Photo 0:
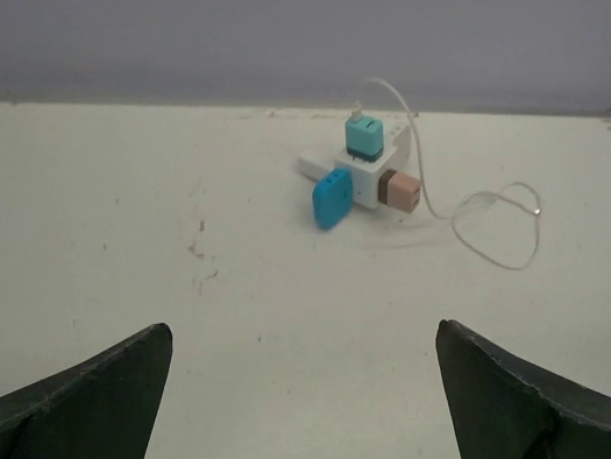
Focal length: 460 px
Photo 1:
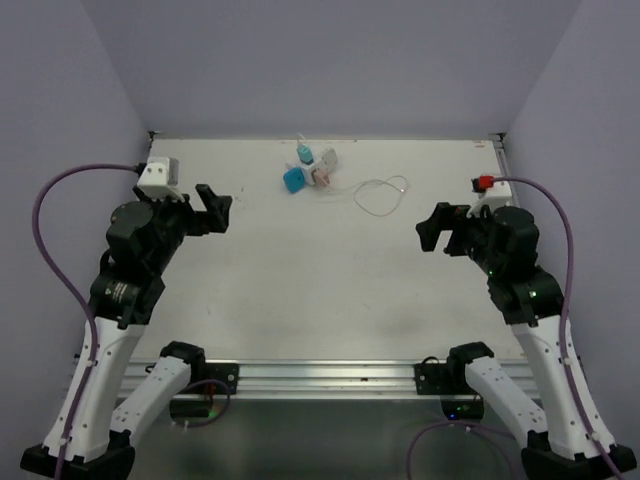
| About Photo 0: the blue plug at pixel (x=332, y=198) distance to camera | 21 inches |
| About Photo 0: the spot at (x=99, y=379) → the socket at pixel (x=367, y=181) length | 18 inches |
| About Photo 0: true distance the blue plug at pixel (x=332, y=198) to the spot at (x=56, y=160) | 13 inches |
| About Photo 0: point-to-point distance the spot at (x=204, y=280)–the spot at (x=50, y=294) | 6 inches |
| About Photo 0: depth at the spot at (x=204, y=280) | 20 inches |
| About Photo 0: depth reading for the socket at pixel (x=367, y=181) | 21 inches |
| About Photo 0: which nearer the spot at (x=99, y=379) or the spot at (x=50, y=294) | The spot at (x=99, y=379) |
